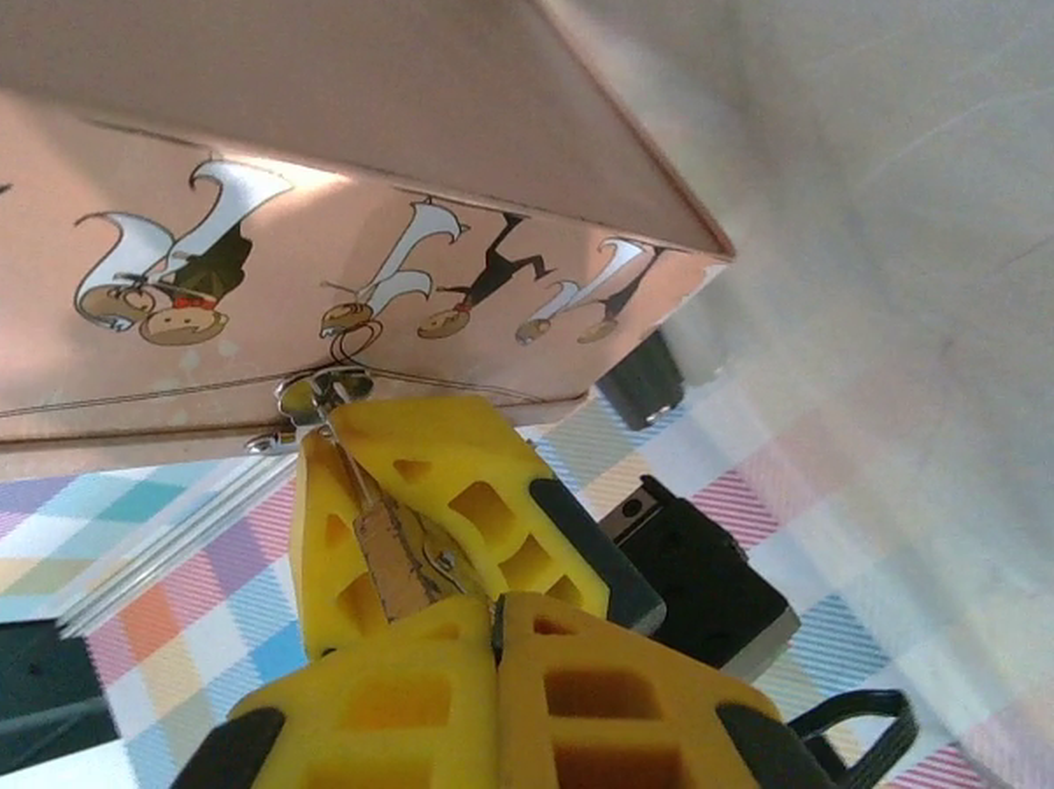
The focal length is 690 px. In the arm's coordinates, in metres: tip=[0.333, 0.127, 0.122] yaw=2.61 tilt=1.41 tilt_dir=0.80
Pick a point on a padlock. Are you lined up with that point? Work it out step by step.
Padlock: pixel (390, 558)
Going straight down, the gripper lands: right of the picture
Error right in the picture ≈ -0.013 m
Error up in the picture ≈ -0.013 m
Picture right, in the arm's axes = (cos(yaw), sin(yaw)) = (cos(2.61), sin(2.61)) = (-0.862, 0.507)
Picture up, in the arm's axes = (-sin(yaw), cos(yaw)) = (-0.507, -0.862)
Move = error right · picture right + error up · picture up = -0.013 · (-0.862, 0.507) + (-0.013) · (-0.507, -0.862) = (0.018, 0.005) m
Goal = tip + move = (0.333, 0.127) + (0.018, 0.005) = (0.351, 0.132) m
Length of the move = √(0.018² + 0.005²) = 0.019 m
Lined up (within 0.02 m)? 0.019 < 0.02, so yes
